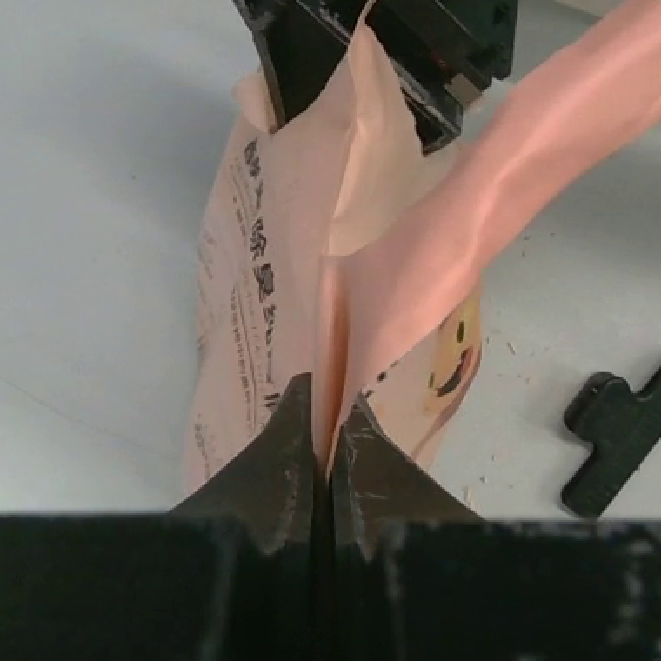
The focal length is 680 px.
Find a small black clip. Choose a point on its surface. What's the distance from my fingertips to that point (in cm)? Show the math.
Where the fingertips would meet: at (324, 382), depth ≈ 14.9 cm
Small black clip: at (623, 421), depth ≈ 34.3 cm
Forward = object depth - fingertip depth = 34.3 - 14.9 = 19.4 cm
Right of the fingertips ≈ 14.9 cm
Down from the fingertips ≈ 4.3 cm
Straight-line distance = √(forward² + right² + down²) = √(19.4² + 14.9² + 4.3²) = 24.8 cm
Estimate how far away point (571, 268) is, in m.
0.367
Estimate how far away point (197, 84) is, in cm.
43.2
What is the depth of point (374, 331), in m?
0.102
